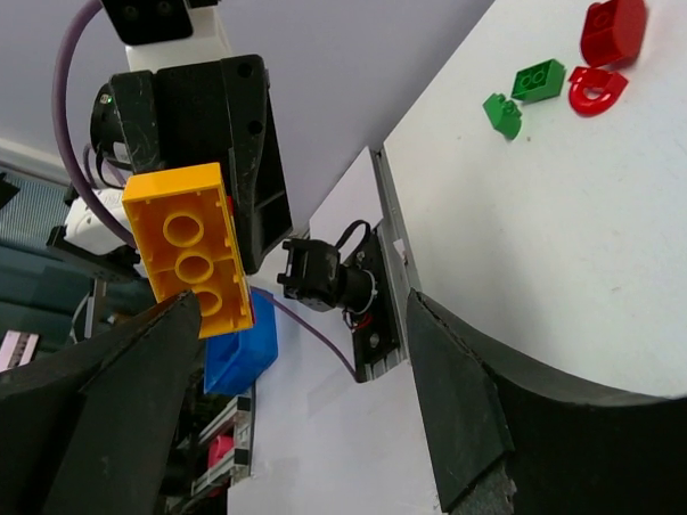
Q1. Tell me the along-axis distance from the gripper's tips to the red lego seen at (612, 37). In mm, please. A rough figure will do.
A1. Roughly 305 millimeters

Q2. Could you work out how far sideways the hand needs to shift to line up with the red lego seen at (612, 37)? In mm, please. A rough figure will do.
A2. Right: 256 millimeters

Q3. What is the forward (approach-axis) distance from the jaw tips to the lime green lego seen at (539, 82)? In mm, please. A rough figure will do.
A3. Roughly 353 millimeters

Q4. From the jaws, how far left or right is the lime green lego seen at (539, 82)? In mm, please. A rough figure will do.
A4. Right: 234 millimeters

